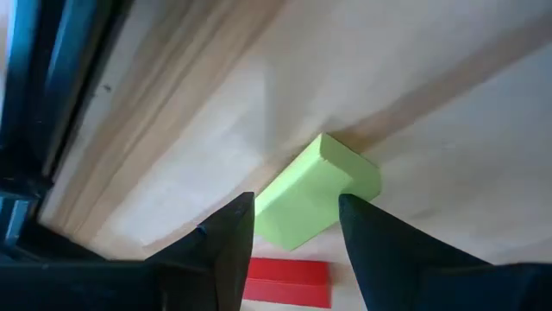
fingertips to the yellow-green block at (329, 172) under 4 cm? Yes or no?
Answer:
Yes.
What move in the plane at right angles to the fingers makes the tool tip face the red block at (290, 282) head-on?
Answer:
Left 0 cm, down 7 cm.
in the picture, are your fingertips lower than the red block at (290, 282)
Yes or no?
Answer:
No.
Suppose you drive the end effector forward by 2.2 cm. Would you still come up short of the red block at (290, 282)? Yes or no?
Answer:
Yes.
